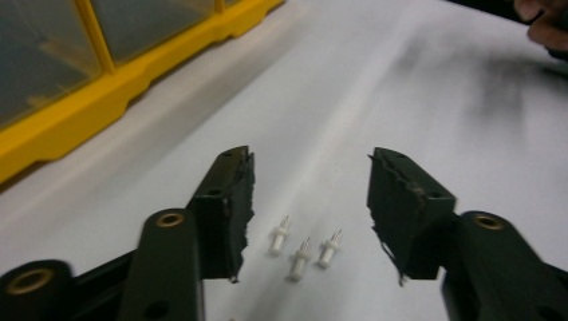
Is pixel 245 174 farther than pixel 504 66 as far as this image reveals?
No

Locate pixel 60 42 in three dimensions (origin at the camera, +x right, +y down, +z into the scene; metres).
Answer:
(-0.122, -0.065, 0.157)

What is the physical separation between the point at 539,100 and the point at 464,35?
126mm

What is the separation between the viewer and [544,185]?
0.701 ft

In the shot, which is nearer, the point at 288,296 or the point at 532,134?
the point at 288,296

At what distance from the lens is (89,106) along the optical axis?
6.86 inches

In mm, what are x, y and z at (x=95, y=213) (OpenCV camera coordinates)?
(-101, 28, 154)

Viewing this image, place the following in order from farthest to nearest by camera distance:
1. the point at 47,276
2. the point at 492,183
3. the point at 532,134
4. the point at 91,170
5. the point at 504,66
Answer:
the point at 504,66 → the point at 532,134 → the point at 492,183 → the point at 91,170 → the point at 47,276

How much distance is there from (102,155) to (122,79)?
0.173ft

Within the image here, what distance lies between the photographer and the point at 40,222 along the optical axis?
14.7 cm

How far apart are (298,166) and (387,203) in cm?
10.7

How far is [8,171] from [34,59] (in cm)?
6.0

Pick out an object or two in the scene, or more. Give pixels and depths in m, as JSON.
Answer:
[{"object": "smooth matt table", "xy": [374, 86], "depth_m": 0.265}]

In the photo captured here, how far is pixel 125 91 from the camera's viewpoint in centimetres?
19.4

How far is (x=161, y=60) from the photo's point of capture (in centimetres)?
21.6

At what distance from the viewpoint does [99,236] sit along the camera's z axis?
14.7cm

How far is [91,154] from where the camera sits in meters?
0.178

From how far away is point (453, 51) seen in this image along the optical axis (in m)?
0.331
